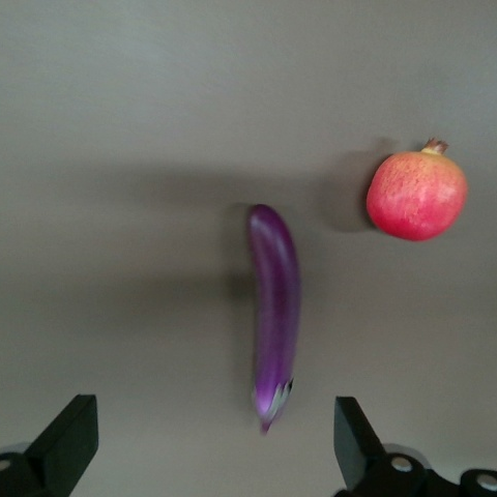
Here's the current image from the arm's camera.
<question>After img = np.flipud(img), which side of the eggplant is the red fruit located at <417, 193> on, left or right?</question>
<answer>right</answer>
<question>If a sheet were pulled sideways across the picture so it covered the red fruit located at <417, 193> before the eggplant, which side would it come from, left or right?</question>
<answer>right</answer>
